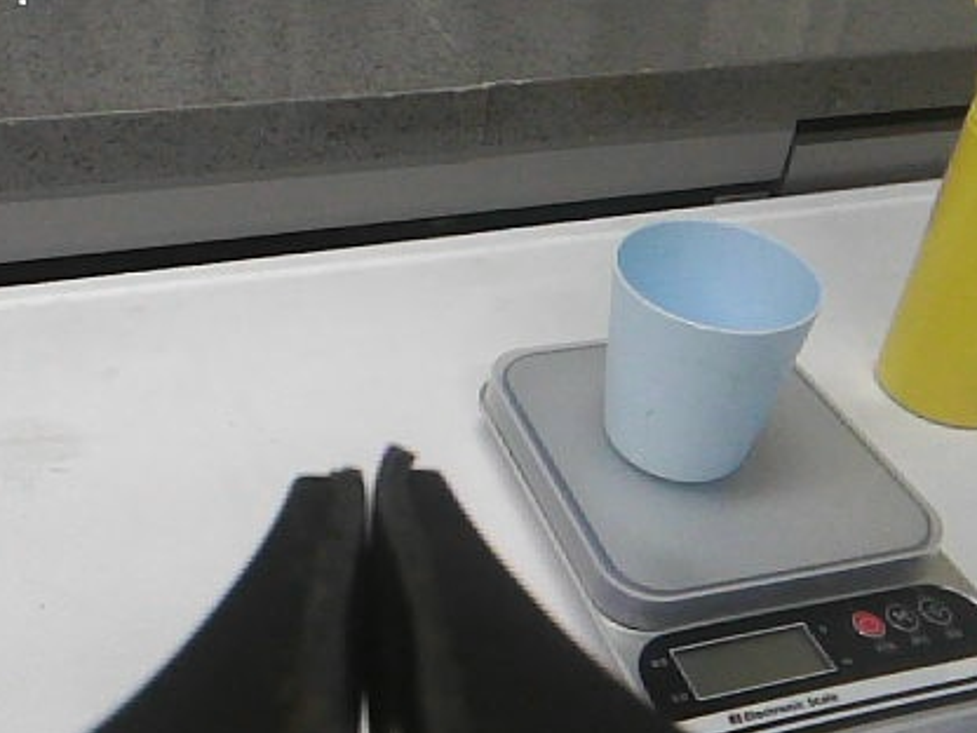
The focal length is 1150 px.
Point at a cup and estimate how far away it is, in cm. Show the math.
Location: (710, 299)
Opposite edges: (699, 480), (722, 225)
Size in the image = sqrt((722 - 699)^2 + (480 - 225)^2) = 256 px
Actual size: about 9.9 cm
Depth = focal length * actual size / size in the image = 1150 * 9.9 / 256 = 44.5 cm
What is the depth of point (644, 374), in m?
0.42
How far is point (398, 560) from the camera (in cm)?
10.0
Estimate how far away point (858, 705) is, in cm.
39.2
